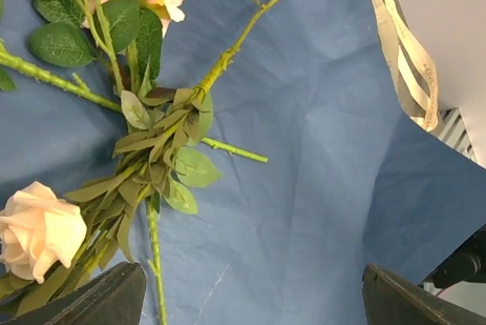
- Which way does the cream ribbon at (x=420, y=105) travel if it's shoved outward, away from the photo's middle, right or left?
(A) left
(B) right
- (B) right
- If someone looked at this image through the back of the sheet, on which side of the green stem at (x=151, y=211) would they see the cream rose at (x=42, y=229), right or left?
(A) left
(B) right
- (B) right
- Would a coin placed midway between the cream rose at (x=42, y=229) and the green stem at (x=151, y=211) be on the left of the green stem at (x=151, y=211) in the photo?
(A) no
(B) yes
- (B) yes
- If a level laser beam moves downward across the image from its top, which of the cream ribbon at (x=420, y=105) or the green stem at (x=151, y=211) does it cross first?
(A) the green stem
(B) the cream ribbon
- (B) the cream ribbon
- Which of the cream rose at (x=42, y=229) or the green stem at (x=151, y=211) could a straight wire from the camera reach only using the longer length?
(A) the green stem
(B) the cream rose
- (A) the green stem
